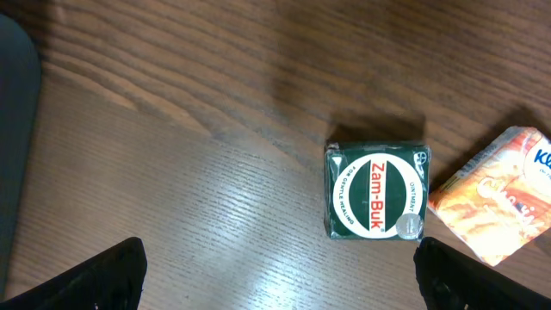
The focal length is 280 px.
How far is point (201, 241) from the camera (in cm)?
22.4
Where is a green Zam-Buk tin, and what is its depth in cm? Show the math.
Pixel: (375, 172)
Edge pixels: (325, 190), (427, 190)
Apparent size = 427 - 325 = 102 px
Physical size ≈ 6.2 cm
Depth = focal length * physical size / apparent size = 280 * 6.2 / 102 = 17.0 cm
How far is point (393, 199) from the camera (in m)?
0.174
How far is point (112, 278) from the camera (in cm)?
8.1
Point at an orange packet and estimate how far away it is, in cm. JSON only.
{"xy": [491, 202], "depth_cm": 16.6}
